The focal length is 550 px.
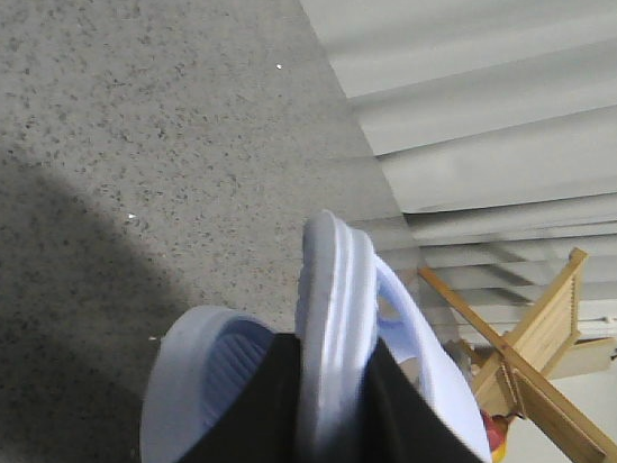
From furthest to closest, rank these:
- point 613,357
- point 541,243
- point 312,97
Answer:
point 613,357
point 541,243
point 312,97

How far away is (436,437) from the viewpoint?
0.078 meters

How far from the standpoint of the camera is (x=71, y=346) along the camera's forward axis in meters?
0.239

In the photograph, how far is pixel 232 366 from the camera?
19.6 cm

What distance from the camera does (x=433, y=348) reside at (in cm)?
15.6

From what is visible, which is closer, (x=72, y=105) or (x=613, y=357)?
(x=72, y=105)

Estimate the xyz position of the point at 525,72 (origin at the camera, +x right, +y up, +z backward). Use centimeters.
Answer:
(25.4, 18.6, -63.9)

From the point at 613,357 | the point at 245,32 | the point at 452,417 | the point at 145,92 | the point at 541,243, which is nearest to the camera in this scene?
the point at 452,417

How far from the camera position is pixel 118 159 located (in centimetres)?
27.6

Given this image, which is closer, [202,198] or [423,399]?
[423,399]

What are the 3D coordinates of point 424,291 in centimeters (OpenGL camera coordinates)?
(21.5, -11.1, -102.1)

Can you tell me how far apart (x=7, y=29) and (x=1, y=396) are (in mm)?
139

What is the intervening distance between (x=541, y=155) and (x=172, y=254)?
0.615 metres

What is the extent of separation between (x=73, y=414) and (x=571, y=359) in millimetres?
1480

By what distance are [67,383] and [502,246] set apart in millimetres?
929

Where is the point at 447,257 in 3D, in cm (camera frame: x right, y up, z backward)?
(27.7, -5.2, -109.1)

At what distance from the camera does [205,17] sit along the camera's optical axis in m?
0.366

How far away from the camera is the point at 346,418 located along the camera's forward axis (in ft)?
0.309

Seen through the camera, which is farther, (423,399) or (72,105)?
(72,105)

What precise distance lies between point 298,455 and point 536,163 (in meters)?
0.767

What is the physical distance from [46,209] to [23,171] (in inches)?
0.71

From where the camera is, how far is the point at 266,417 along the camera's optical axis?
0.081 metres

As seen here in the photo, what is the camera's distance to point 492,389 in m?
0.983
